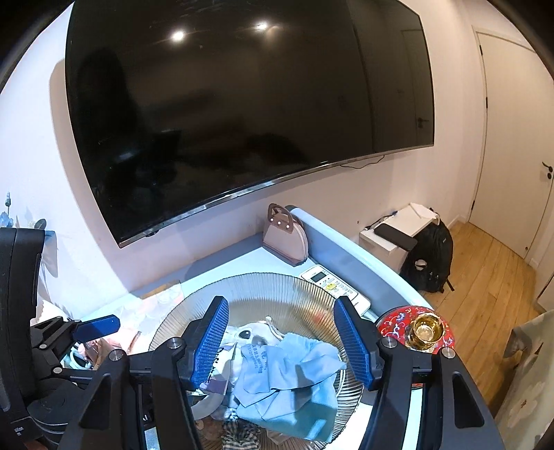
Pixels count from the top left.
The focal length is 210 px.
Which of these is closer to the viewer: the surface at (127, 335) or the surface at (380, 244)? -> The surface at (127, 335), I think.
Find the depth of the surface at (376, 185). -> 67.9 cm from the camera.
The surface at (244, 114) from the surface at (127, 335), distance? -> About 42.7 cm, straight-line.
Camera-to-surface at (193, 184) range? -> Roughly 29.5 cm from the viewpoint.
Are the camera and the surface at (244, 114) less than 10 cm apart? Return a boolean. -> false
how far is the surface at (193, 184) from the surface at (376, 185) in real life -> Roughly 62.1 cm.
